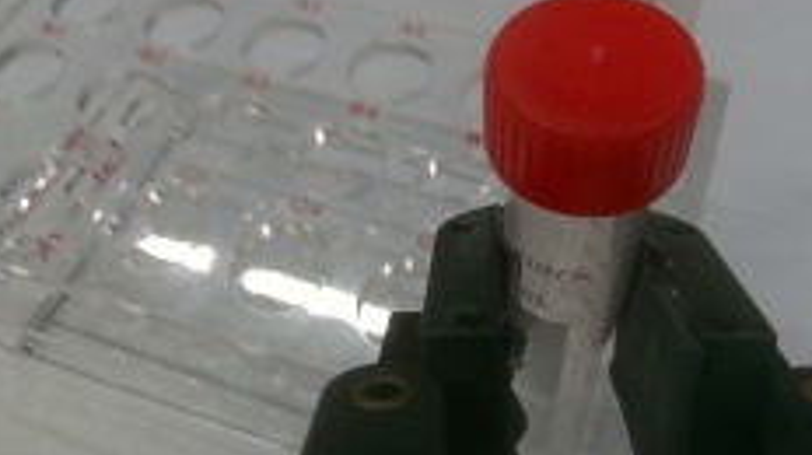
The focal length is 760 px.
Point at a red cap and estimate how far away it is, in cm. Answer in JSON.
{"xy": [596, 78], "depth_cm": 5.6}
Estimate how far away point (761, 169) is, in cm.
22.5
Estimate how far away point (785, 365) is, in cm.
7.5
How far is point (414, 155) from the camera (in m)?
0.141
